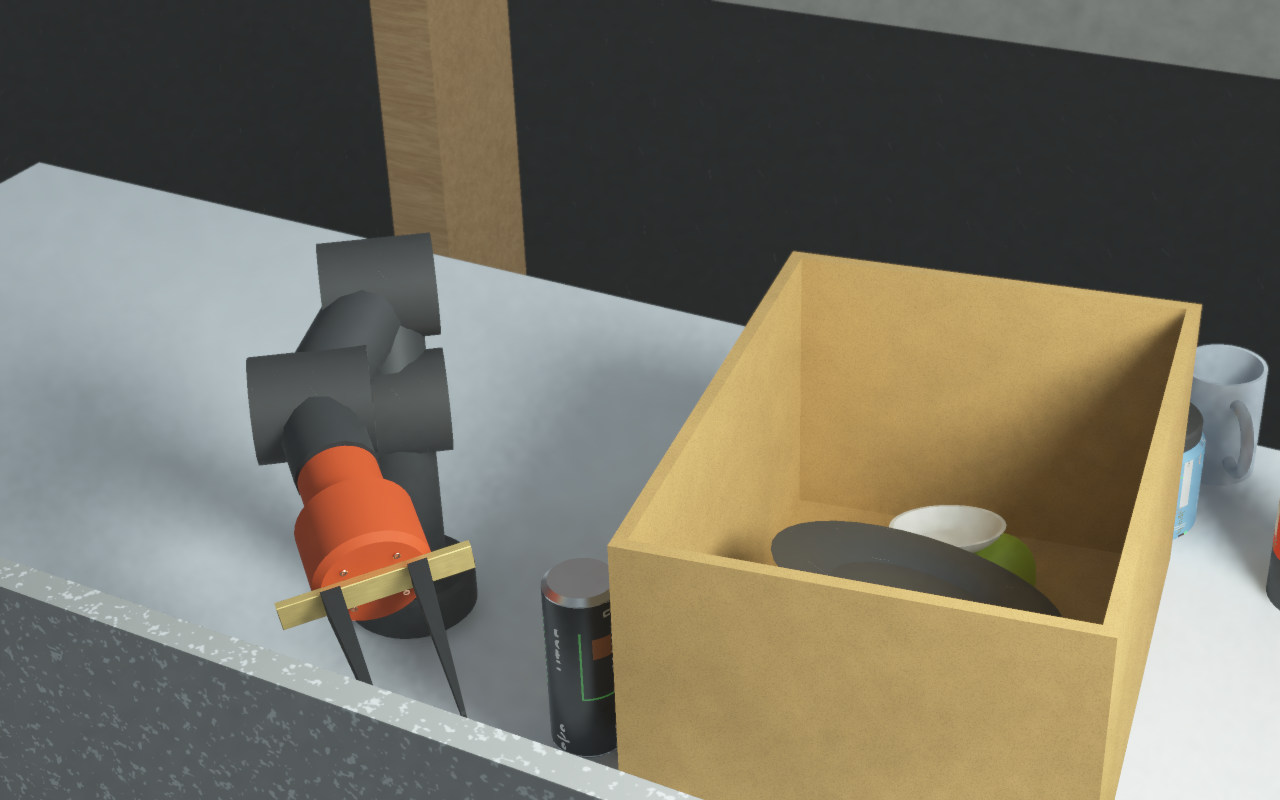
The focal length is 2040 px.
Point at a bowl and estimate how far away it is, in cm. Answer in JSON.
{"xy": [953, 525], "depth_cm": 149.8}
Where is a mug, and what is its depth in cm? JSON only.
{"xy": [1228, 410], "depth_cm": 160.4}
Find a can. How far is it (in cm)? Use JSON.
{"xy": [579, 657], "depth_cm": 133.5}
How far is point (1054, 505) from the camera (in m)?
1.56
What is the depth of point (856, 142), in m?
4.29
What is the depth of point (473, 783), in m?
0.95
